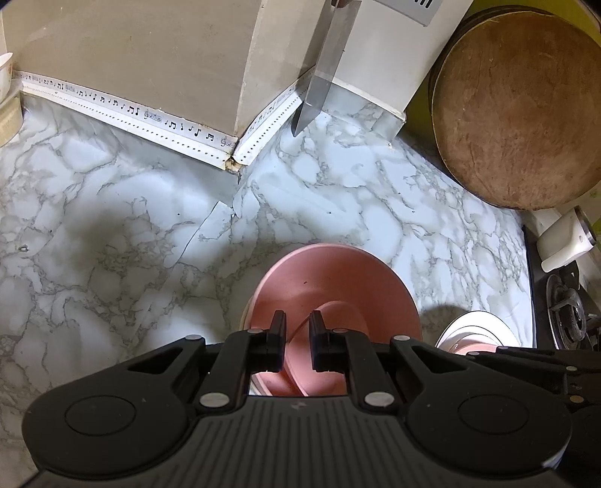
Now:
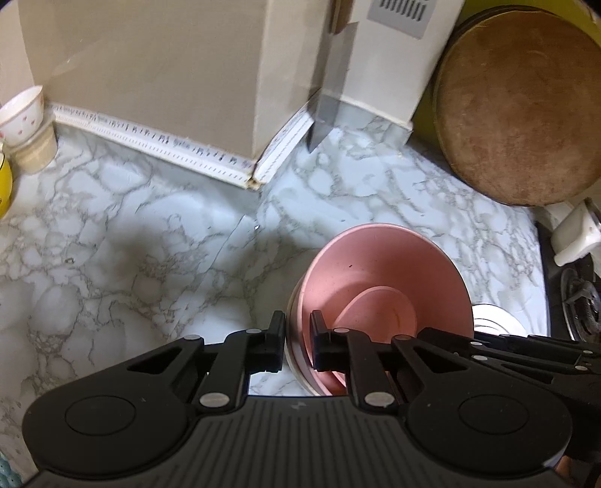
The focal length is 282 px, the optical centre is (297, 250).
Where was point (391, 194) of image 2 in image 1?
[381, 186]
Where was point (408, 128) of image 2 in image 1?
[402, 119]
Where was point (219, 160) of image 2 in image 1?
[194, 136]
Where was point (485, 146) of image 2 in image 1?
[481, 144]
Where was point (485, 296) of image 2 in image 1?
[475, 301]
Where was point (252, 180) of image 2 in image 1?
[231, 161]
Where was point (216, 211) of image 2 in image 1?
[188, 195]
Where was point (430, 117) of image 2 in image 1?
[426, 109]
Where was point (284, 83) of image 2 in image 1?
[278, 52]
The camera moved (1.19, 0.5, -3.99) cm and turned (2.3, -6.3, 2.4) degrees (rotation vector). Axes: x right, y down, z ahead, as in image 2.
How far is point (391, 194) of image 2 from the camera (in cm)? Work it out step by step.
Same point in image 1: (381, 186)
Lens distortion: too large to triangulate
Estimated depth ≈ 38.8 cm
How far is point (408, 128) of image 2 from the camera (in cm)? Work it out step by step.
Same point in image 1: (402, 119)
Lens distortion: too large to triangulate
Estimated depth ≈ 40.0 cm
